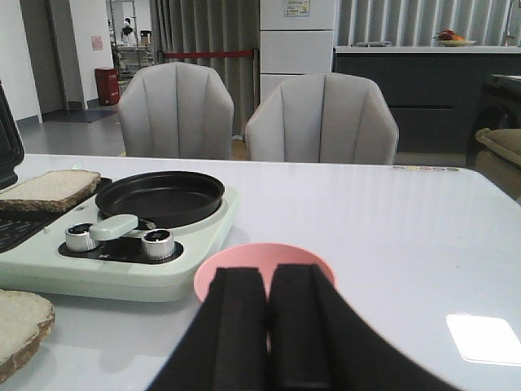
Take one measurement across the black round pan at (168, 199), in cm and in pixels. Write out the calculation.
Actual span ≈ 15.9 cm
Edge pixels: (95, 199), (221, 199)
Span in the image = 221 - 95 = 126 px
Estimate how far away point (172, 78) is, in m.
1.800
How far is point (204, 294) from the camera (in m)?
0.360
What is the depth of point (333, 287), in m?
0.097
